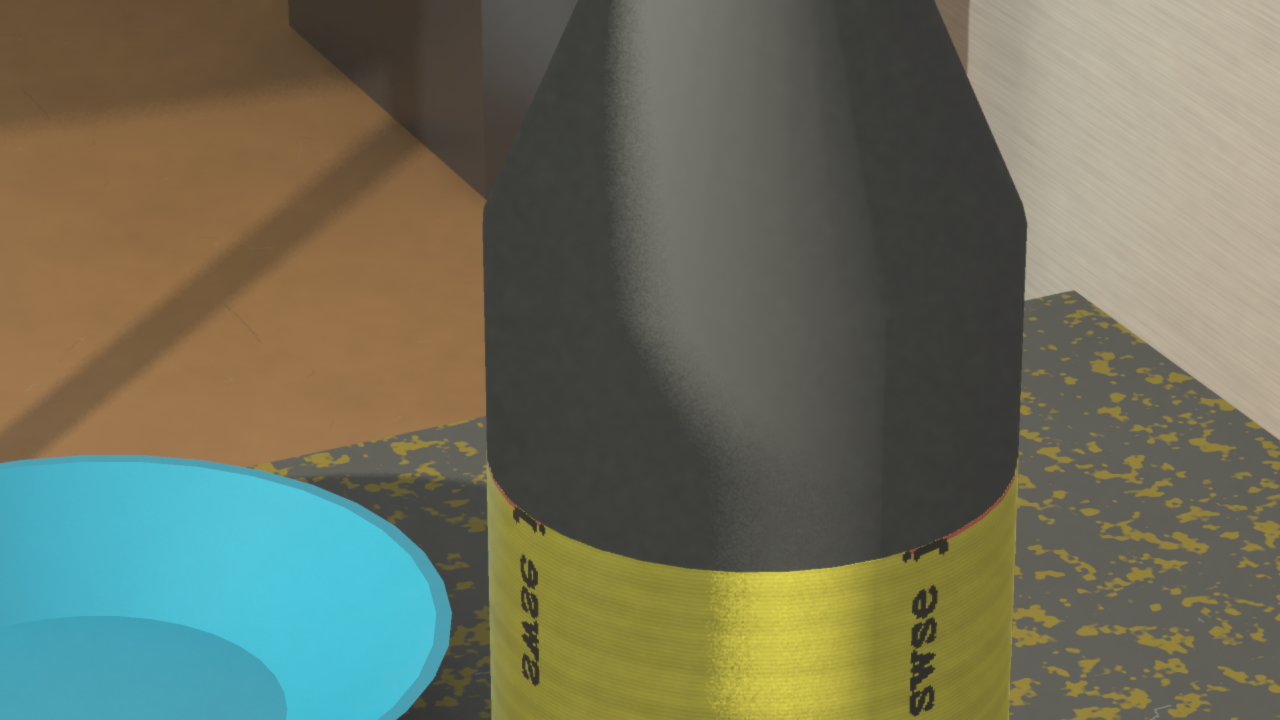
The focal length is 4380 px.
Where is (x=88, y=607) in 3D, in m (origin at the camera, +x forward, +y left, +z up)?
(0.884, 0.111, -0.050)

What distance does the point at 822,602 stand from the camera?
23.45 inches

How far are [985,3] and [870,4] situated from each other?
167.5 centimetres

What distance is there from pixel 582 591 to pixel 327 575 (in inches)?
10.84

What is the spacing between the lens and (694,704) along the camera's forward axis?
60.2 cm

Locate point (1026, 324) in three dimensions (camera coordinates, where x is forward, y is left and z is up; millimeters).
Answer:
(1015, -90, 8)

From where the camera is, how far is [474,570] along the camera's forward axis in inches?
35.74

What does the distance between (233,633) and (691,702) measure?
0.29 metres

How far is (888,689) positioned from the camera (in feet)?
1.99

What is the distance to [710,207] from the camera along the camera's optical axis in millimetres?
577

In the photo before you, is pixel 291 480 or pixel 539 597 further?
pixel 291 480

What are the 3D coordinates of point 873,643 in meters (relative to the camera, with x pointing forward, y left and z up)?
(0.601, -0.032, -0.039)

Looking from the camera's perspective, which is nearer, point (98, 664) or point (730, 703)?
point (730, 703)

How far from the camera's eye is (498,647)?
62.8 centimetres

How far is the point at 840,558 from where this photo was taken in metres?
0.59

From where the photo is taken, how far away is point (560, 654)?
611 mm

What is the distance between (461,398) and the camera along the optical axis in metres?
2.42

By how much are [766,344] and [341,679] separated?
0.29 m

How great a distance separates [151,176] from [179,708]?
1.87 metres
